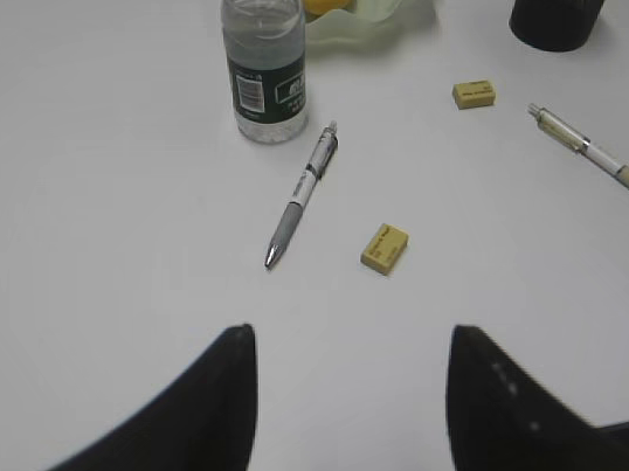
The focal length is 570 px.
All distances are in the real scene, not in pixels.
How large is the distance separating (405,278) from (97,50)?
365mm

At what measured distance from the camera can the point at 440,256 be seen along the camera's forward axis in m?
0.408

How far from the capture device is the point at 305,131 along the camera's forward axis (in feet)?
1.579

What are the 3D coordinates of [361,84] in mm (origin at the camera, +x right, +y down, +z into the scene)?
(43, -137, 516)

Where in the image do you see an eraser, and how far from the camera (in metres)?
(385, 249), 0.400 metres

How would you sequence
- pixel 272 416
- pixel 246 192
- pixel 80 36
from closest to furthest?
pixel 272 416
pixel 246 192
pixel 80 36

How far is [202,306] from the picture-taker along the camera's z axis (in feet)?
1.272

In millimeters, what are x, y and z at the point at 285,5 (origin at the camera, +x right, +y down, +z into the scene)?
(-19, -157, 388)

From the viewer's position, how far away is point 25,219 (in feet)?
1.415

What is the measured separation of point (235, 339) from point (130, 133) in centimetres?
40.9

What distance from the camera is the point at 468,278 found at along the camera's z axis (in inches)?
15.65

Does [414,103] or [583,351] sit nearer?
[583,351]

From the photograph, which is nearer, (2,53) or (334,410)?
(334,410)

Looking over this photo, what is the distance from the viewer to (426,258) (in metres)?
0.407

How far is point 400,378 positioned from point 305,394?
0.193 ft

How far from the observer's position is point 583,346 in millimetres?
368

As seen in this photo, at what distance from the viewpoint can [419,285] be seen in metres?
0.394

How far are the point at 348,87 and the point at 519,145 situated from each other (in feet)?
0.517

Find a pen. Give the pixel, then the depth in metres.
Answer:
[299,196], 0.429 metres
